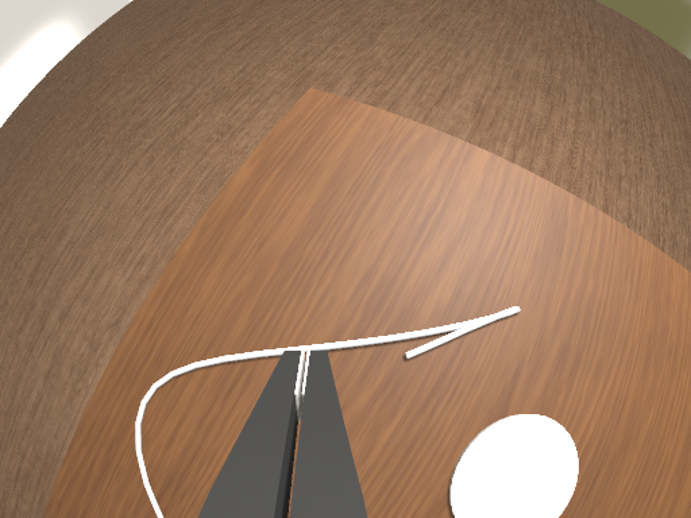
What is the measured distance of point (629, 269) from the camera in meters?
0.208

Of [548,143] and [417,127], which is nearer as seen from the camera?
[417,127]

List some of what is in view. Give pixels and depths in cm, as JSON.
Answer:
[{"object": "coaster", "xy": [516, 471], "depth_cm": 16.2}]

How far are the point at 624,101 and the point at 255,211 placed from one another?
254.4 cm

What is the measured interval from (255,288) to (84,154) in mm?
2255

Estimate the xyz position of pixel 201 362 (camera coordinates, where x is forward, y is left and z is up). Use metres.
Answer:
(0.203, 0.095, -0.069)

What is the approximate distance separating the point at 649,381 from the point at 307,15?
2.644 metres

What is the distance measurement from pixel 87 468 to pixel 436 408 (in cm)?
27.2

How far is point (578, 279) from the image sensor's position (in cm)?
21.0

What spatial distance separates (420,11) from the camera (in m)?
1.939

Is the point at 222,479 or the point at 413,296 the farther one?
the point at 413,296

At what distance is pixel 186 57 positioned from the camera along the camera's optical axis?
6.272ft

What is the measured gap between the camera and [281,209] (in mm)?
247

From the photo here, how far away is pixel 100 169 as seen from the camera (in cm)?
156.0

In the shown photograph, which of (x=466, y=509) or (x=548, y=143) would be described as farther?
(x=548, y=143)

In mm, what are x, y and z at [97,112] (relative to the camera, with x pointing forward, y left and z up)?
(1802, 1776, 1050)

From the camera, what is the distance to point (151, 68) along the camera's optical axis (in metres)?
1.925

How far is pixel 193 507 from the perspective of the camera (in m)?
0.167
